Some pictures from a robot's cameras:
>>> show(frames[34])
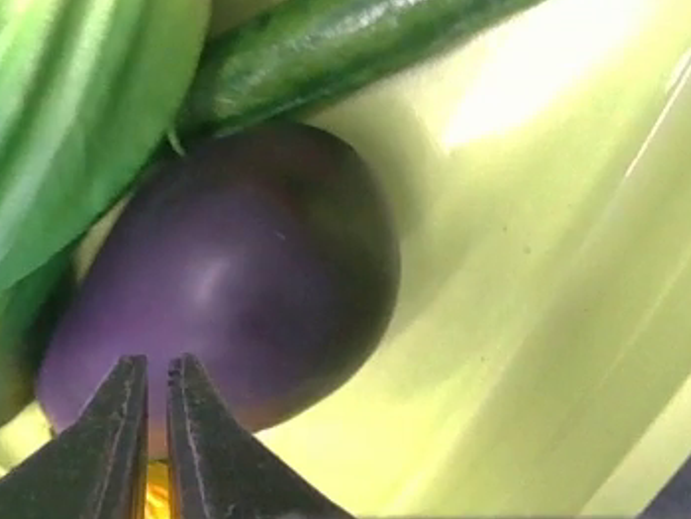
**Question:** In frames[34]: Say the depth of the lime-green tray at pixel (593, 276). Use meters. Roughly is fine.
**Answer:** 0.24

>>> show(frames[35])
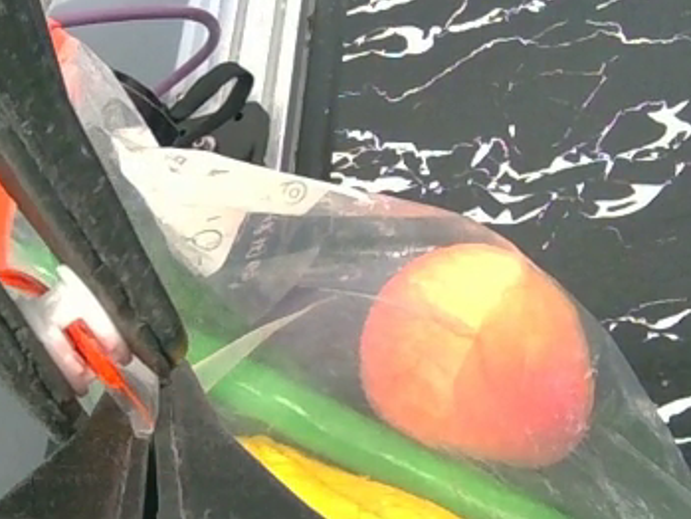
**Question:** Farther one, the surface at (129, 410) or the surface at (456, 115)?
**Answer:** surface at (456, 115)

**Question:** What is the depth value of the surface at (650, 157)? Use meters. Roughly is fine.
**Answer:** 0.38

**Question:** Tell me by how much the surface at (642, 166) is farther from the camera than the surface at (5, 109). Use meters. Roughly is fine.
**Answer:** 0.29

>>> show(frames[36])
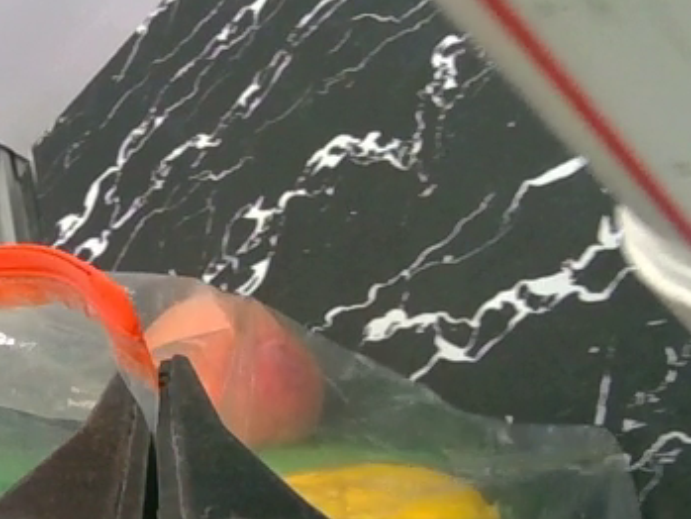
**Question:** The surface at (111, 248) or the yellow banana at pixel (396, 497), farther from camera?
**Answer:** surface at (111, 248)

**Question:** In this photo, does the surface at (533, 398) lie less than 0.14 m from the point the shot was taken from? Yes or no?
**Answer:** no

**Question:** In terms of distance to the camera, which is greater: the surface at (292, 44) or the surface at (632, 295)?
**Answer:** surface at (292, 44)

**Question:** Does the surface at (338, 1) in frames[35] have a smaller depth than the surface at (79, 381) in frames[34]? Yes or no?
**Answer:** no

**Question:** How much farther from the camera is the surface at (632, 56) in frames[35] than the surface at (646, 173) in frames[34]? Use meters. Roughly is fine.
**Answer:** 0.17

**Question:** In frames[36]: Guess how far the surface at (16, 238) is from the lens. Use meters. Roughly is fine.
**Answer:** 0.61

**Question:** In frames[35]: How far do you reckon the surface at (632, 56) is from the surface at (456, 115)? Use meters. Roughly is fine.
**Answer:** 0.08

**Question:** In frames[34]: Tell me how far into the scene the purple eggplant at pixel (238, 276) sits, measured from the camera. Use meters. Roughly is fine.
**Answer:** 0.20

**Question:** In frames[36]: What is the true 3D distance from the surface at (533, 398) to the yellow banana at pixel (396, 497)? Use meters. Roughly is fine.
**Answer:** 0.12

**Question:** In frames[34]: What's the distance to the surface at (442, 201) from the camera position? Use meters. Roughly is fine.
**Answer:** 0.25

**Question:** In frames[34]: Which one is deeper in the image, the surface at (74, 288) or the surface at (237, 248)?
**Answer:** surface at (74, 288)

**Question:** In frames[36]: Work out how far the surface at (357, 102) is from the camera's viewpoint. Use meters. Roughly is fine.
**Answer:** 0.45

